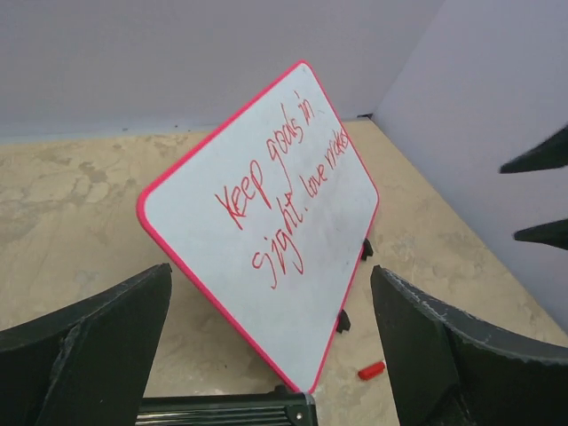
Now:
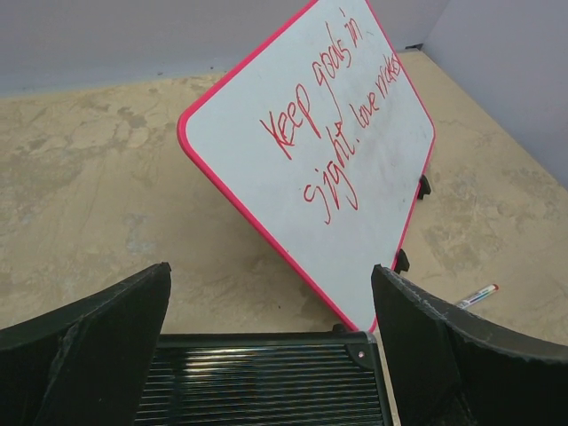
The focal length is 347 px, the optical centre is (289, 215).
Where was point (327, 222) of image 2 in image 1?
[274, 287]
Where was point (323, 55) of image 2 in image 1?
[277, 133]
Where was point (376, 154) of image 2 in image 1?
[323, 221]
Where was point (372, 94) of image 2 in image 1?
[321, 166]
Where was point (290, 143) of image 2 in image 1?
[242, 214]
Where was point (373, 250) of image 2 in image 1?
[315, 312]
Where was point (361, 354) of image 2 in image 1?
[299, 416]
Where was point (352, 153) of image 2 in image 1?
[300, 221]
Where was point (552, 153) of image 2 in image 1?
[480, 219]
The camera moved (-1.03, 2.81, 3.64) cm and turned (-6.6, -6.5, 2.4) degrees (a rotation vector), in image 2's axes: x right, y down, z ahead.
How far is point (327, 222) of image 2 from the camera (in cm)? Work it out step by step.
Match in image 1: (274, 287)
Lens distortion: small
With the camera's turn undone = (274, 287) rotated by (6.6, 6.5, -2.4) degrees = (316, 246)
Shift in y = 246 - 222 = 24 px
Pixels from centre = 246 - 215 = 31 px
Depth = (focal length * move down - pixels from centre * move ahead) / shift = (347 * 2.81 - 31 * 3.64) / 24 = (975.07 - 112.84) / 24 = 862.23 / 24 = 35.9 cm
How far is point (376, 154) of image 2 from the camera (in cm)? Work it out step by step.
Match in image 1: (323, 221)
Lens distortion: small
With the camera's turn undone = (323, 221) rotated by (6.6, 6.5, -2.4) degrees = (363, 178)
Shift in y = 178 - 154 = 24 px
Pixels from centre = 178 - 215 = -37 px
Depth = (focal length * move down - pixels from centre * move ahead) / shift = (347 * 2.81 - (-37) * 3.64) / 24 = (975.07 - (-134.68)) / 24 = 1109.75 / 24 = 46.2 cm
